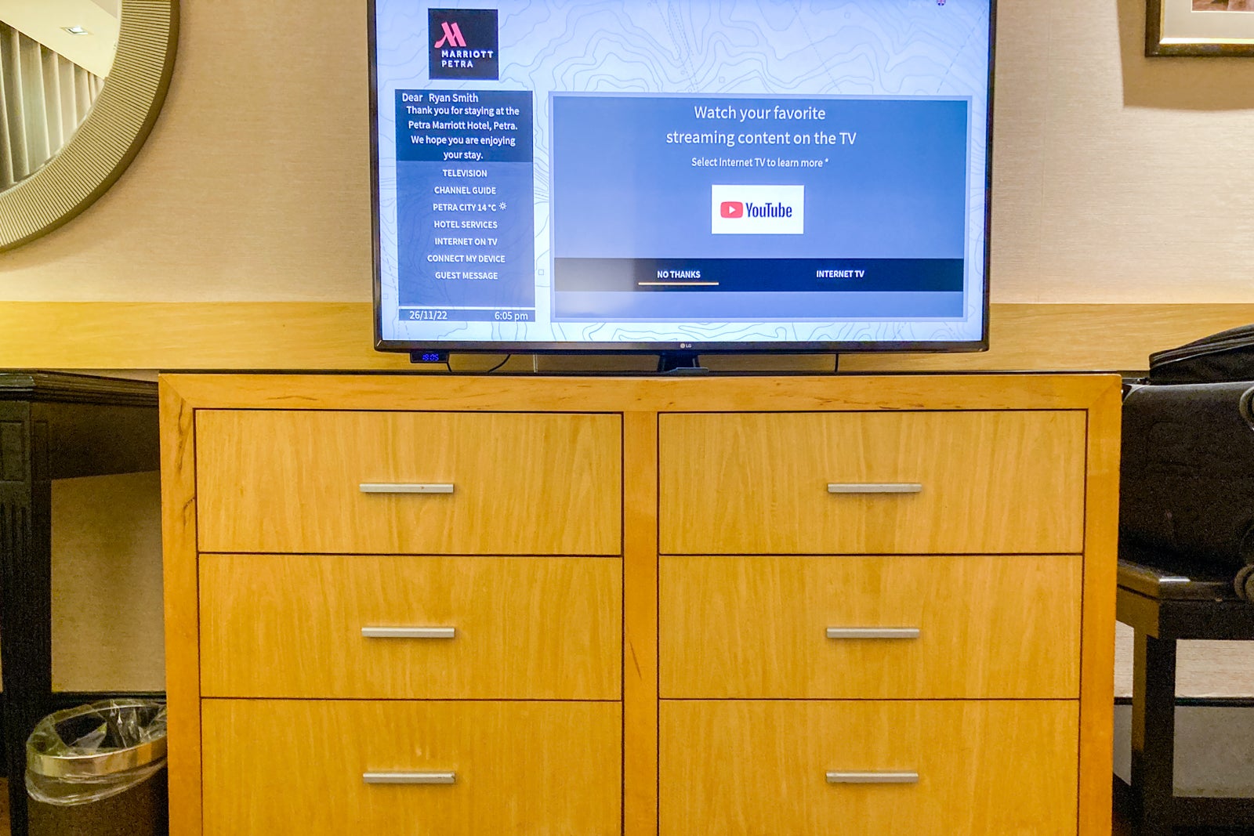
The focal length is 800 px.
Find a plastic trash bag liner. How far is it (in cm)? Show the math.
Position in the image: (96, 751)
Edges: (27, 777), (164, 725)
Size in the image = sqrt((164 - 27)^2 + (777 - 725)^2) = 147 px
True size: about 23.8 cm
Distance from the camera = focal length * true size / size in the image = 800 * 23.8 / 147 = 129.5 cm
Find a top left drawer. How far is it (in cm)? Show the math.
Position in the image: (407, 482)
Edges: (196, 478), (617, 485)
Size in the image = sqrt((617 - 196)^2 + (485 - 478)^2) = 421 px
True size: about 63.1 cm
Distance from the camera = focal length * true size / size in the image = 800 * 63.1 / 421 = 119.9 cm
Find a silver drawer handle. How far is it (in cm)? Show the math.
Position in the image: (873, 632)
Edges: (828, 633), (918, 632)
Size in the image = sqrt((918 - 828)^2 + (633 - 632)^2) = 90 px
True size: about 13.4 cm
Distance from the camera = focal length * true size / size in the image = 800 * 13.4 / 90 = 119.1 cm
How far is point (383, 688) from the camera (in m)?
1.194
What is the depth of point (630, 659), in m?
1.186
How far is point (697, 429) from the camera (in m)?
1.190
